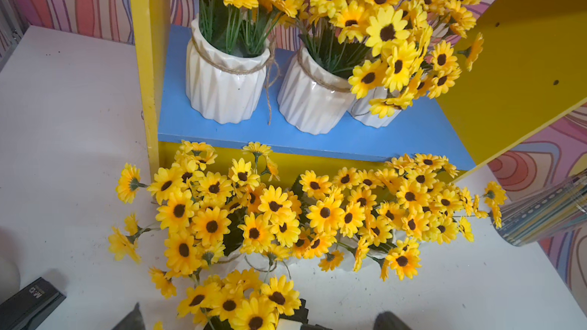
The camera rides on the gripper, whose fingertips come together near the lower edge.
The TCP, moving up or down in the tool frame to center on the white pot at pixel (312, 107), needs to go 2.7 cm up.
The up/down offset of the sunflower pot at pixel (360, 112) from the tool axis, in the tool frame, is 1.0 cm up.
The lateral shift required before the jaws line up with the sunflower pot at pixel (360, 112) is 14.6 cm right.
To line the gripper up with the white pot at pixel (312, 107), it needs to move 6.6 cm right.
The distance separating the blue board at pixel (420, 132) from the fingertips is 43.3 cm.
The along-axis distance from the fingertips to the sunflower pot at pixel (360, 112) works out to 29.9 cm.
